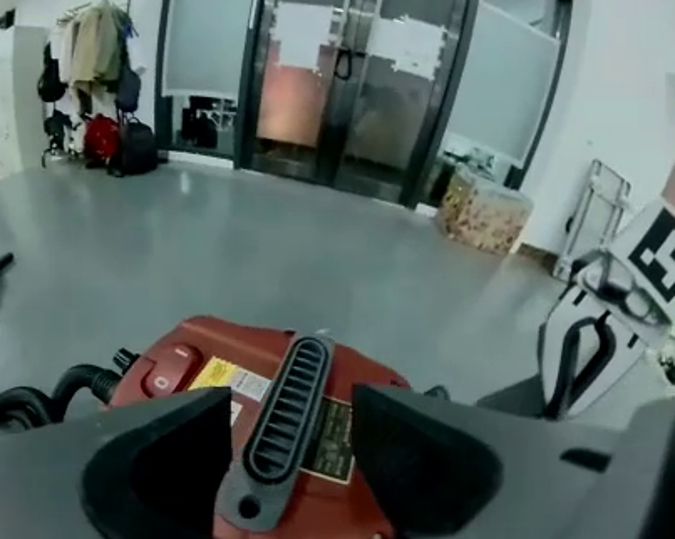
**Question:** Now find how far the point at 195,270 is from the black ribbed handle at 277,417. Answer in a sentence.
**Answer:** I'd say 0.94 m.

**Question:** depth from camera for the black ribbed handle at 277,417
Tell me briefly.
**Answer:** Somewhere near 0.14 m.

**Question:** The point at 195,270 is how far from the camera? Tell me briefly.
**Answer:** Somewhere near 0.90 m.

**Question:** Let me know the depth of the point at 382,349. Tell me briefly.
**Answer:** Approximately 0.84 m.

**Question:** In this photo, does the point at 493,82 lie less than 0.8 m from the point the shot was taken from? Write 1 for yes and 0 for no.
**Answer:** 0

**Question:** Quick one: depth of the point at 260,164? Tell me briefly.
**Answer:** Somewhere near 2.20 m.

**Question:** The point at 476,255 closer than 4 m to the lens? Write 1 for yes and 0 for no.
**Answer:** 1

